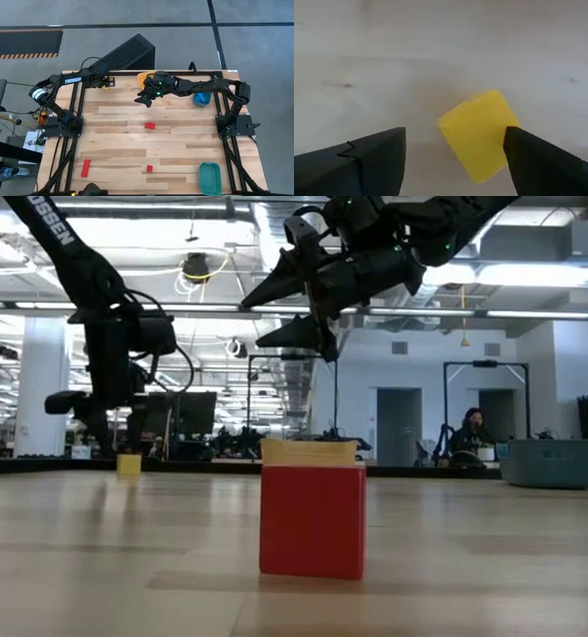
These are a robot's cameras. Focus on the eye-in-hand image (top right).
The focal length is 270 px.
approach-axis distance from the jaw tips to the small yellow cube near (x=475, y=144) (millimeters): 6
